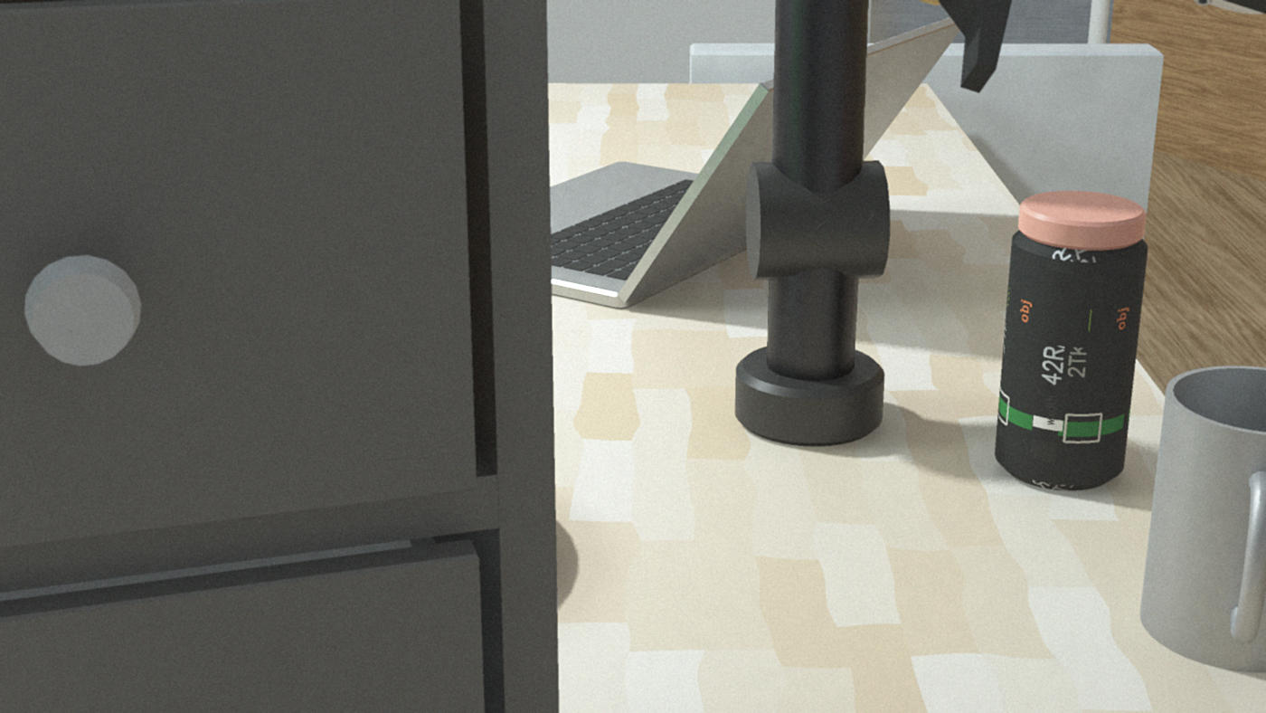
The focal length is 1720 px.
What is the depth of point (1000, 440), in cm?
94.8
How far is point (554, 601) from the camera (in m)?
0.535
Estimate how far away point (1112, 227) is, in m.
0.879
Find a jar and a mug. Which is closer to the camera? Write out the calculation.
Jar: pixel (1071, 338), depth ~ 89.8 cm
Mug: pixel (1210, 520), depth ~ 74.3 cm
Comparison: 74.3 < 89.8
Closer to the camera: mug
